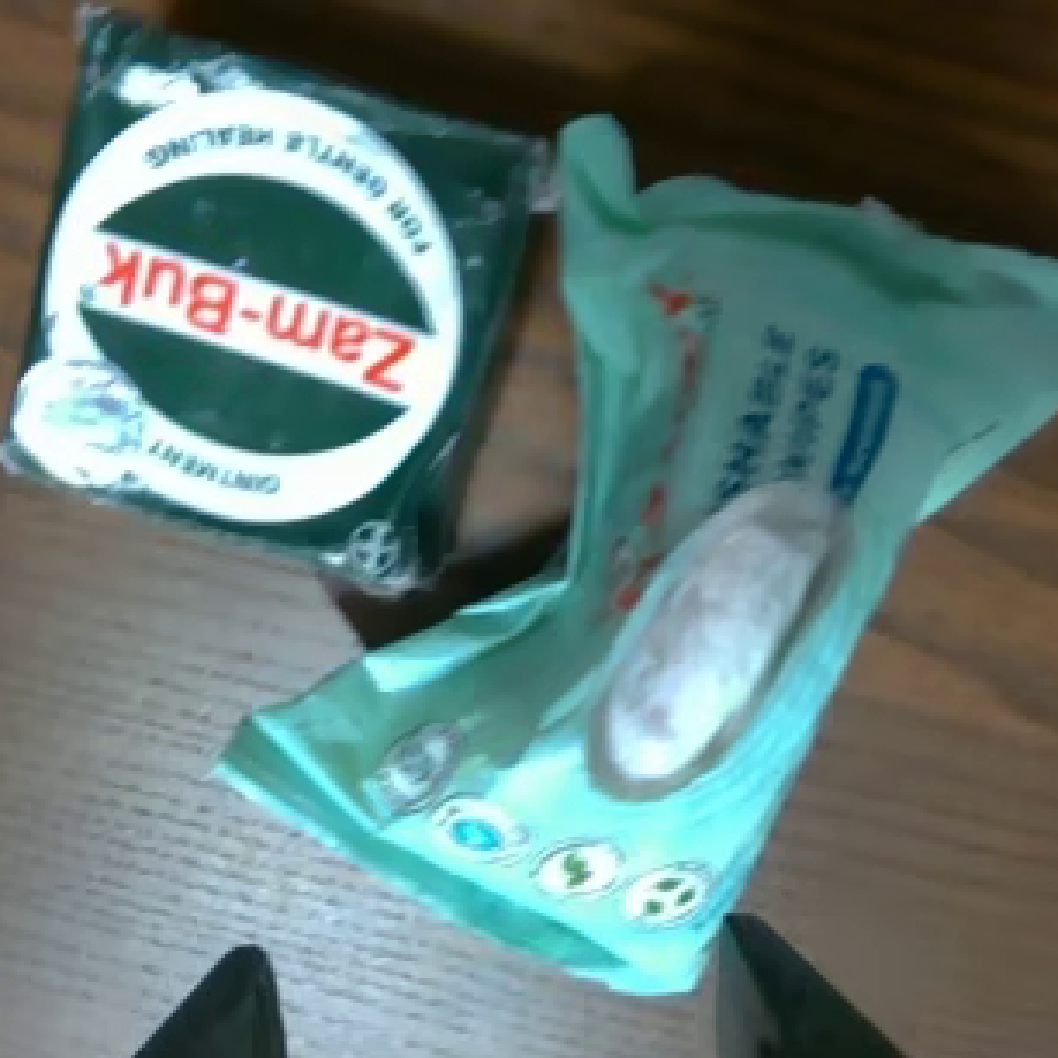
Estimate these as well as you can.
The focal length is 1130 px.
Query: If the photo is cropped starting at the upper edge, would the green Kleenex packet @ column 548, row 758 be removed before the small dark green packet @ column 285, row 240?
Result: no
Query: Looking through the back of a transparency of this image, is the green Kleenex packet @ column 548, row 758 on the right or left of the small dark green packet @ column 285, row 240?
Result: left
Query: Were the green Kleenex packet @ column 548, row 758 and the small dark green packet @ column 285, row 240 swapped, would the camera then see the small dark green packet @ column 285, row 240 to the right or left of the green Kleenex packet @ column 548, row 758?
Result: right
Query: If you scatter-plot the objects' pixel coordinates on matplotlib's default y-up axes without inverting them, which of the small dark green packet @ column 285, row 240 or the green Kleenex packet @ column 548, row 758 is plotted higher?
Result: the green Kleenex packet
